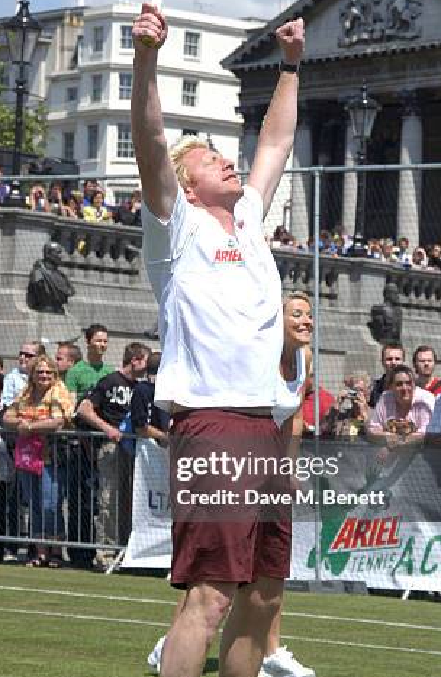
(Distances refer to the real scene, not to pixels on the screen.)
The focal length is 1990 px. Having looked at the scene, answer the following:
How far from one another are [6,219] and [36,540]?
12.9m

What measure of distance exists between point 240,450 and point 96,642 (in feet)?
14.1

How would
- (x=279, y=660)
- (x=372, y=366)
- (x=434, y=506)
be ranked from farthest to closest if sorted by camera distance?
(x=372, y=366)
(x=434, y=506)
(x=279, y=660)

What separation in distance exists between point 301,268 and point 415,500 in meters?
10.3

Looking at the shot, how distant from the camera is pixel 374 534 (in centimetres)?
1561

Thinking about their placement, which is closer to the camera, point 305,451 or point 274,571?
point 274,571

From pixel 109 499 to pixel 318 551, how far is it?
2.07 metres

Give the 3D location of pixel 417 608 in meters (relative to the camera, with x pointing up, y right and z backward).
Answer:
(-1.92, 1.40, -14.14)

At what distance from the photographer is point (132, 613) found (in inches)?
486

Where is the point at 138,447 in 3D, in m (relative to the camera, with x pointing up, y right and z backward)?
(-0.90, -0.68, -16.51)

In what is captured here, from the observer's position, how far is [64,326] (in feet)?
94.6

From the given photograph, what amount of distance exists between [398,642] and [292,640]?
614mm

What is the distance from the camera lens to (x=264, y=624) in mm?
6550

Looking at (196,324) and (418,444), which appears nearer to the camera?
(196,324)

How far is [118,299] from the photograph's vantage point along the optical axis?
30885 mm

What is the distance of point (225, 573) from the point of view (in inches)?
248

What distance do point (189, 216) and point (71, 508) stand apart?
10.5m

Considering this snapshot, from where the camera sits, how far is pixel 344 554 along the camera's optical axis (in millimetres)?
15563

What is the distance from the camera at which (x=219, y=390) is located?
639cm

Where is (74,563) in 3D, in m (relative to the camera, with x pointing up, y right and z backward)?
(-1.90, -1.23, -16.81)

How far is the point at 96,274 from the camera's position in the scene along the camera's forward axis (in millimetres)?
31386

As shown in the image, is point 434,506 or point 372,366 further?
point 372,366

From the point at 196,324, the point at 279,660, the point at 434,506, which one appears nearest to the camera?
the point at 196,324
